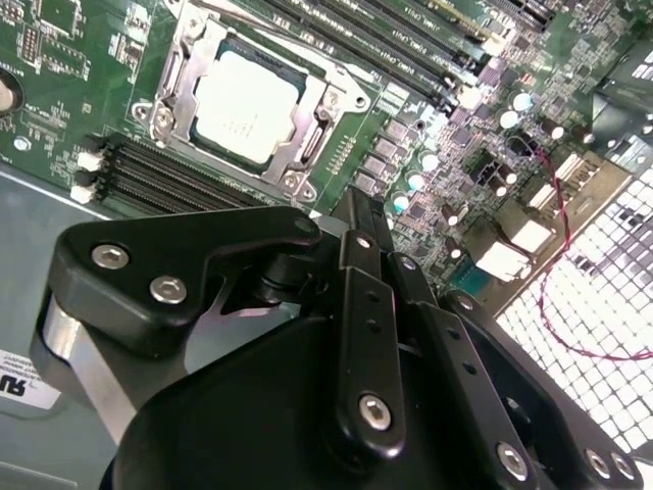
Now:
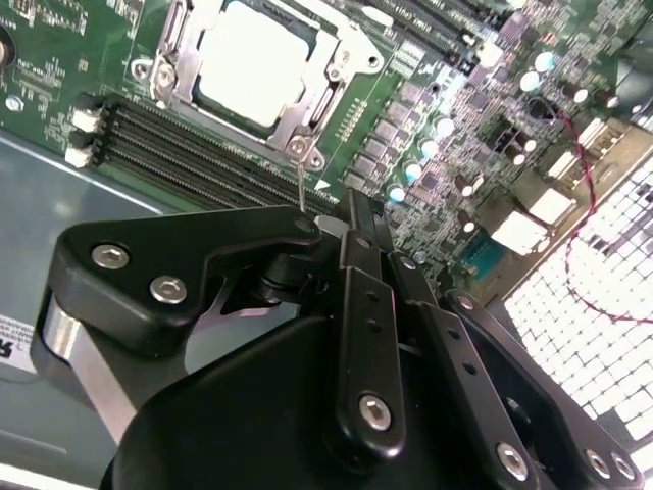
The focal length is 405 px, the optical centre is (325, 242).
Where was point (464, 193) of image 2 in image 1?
[450, 222]
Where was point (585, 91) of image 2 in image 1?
[561, 129]
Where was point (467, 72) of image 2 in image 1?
[449, 113]
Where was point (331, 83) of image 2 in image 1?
[320, 122]
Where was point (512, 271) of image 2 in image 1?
[497, 295]
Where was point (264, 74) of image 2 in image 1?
[257, 115]
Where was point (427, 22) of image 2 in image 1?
[410, 66]
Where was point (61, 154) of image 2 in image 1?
[67, 189]
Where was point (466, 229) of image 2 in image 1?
[453, 255]
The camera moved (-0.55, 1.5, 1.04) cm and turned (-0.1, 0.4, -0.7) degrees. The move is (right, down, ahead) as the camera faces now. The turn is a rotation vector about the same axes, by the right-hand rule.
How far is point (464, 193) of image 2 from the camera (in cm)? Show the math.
Match in image 1: (450, 222)
Lens distortion: small
With the camera's turn undone = (450, 222) rotated by (0.1, -0.4, 0.7) degrees = (447, 223)
Parallax in y = 223 − 193 = 30 px
Pixels from centre = 223 − 242 = -19 px
Depth = (focal length × move down − pixels from centre × move ahead) / parallax = (405 × 1.5 − (-19) × 1.04) / 30 = (607.5 − (-19.76)) / 30 = 627.26 / 30 = 20.9 cm
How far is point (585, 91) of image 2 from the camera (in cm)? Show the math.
Match in image 1: (561, 129)
Lens distortion: small
With the camera's turn undone = (561, 129) rotated by (0.1, -0.4, 0.7) degrees = (559, 132)
Parallax in y = 132 − 91 = 41 px
Pixels from centre = 132 − 242 = -110 px
Depth = (focal length × move down − pixels from centre × move ahead) / parallax = (405 × 1.5 − (-110) × 1.04) / 41 = (607.5 − (-114.4)) / 41 = 721.9 / 41 = 17.6 cm
